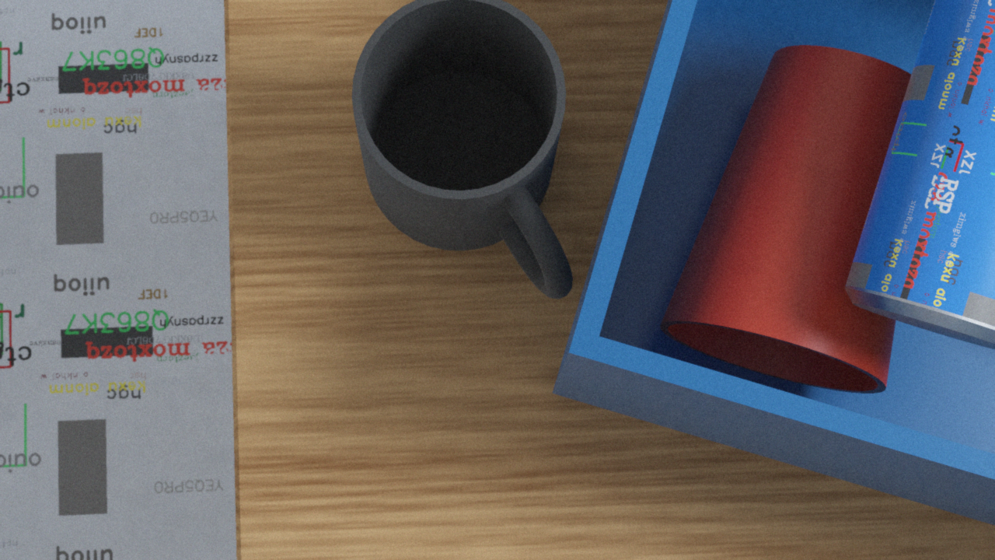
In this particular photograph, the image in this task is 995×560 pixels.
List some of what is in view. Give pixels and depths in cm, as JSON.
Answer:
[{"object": "mug", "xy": [465, 130], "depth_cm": 81.9}]

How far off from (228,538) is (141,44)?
1.221 feet

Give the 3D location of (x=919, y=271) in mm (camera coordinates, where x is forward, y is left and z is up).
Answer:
(683, -136, 3)

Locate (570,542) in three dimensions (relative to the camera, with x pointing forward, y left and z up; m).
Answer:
(0.798, -0.028, -0.099)

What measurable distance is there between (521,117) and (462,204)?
4.05 inches

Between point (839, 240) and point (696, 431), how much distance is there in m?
0.100

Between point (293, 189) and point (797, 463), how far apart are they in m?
0.220

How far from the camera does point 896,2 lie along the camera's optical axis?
0.832 meters

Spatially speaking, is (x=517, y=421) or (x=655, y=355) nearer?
(x=655, y=355)

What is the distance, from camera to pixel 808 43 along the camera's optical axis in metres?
0.828

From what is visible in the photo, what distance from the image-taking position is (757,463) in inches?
31.66

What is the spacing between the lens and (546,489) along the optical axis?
2.628ft

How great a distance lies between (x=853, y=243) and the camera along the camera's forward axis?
73.7 centimetres

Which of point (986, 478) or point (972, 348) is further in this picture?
point (972, 348)

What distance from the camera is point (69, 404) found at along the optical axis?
1530 mm

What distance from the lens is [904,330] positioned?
2.659 ft

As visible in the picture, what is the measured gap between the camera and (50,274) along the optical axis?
1545 mm

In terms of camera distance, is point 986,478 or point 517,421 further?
point 517,421
